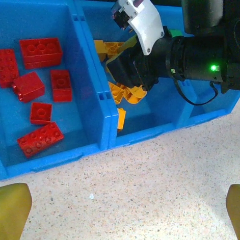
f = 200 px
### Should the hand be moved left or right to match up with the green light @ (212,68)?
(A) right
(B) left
(A)

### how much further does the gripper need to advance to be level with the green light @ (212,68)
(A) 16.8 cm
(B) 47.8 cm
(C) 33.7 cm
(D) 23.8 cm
(A)

